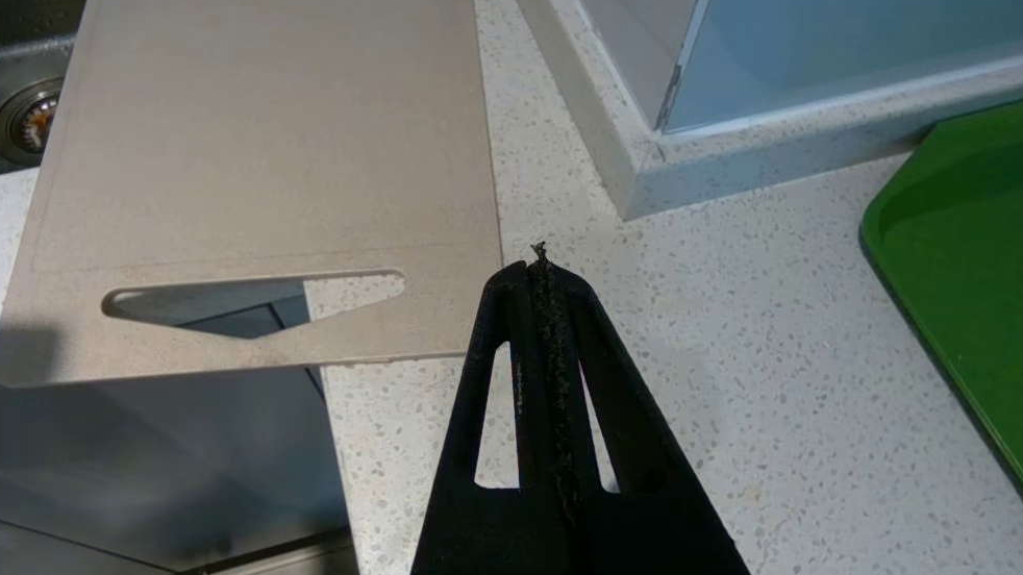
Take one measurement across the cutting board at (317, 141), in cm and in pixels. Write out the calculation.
True size: about 25.1 cm
Edge pixels: (43, 161), (486, 129)
Size in pixels = sqrt((486 - 43)^2 + (161 - 129)^2) = 444 px
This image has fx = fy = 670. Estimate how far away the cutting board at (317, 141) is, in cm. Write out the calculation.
Distance = focal length * true size / size in pixels = 670 * 25.1 / 444 = 37.9 cm
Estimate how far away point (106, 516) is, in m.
0.68
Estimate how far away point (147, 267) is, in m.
0.35
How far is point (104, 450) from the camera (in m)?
0.52
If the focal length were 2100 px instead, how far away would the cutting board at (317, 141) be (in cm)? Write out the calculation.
Distance = focal length * true size / size in pixels = 2100 * 25.1 / 444 = 118.7 cm
